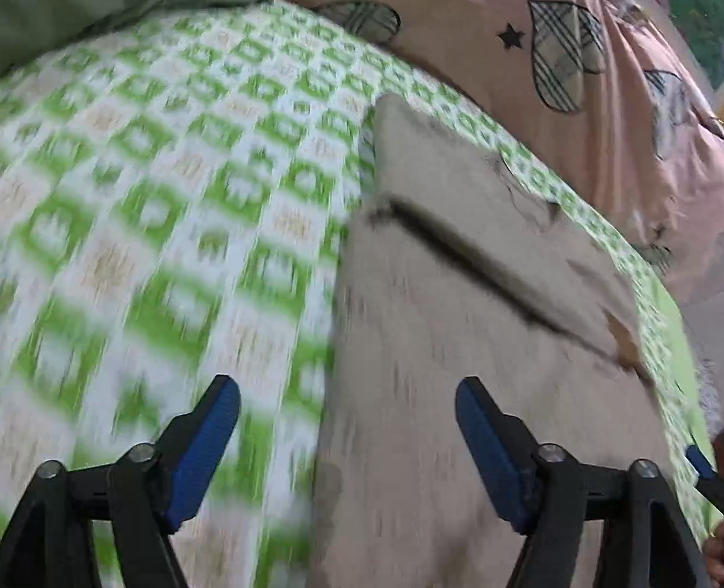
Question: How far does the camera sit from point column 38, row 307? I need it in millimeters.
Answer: About 111 mm.

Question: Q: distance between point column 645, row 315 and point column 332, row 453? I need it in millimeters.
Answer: About 672 mm.

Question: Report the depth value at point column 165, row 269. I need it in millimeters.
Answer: About 160 mm.

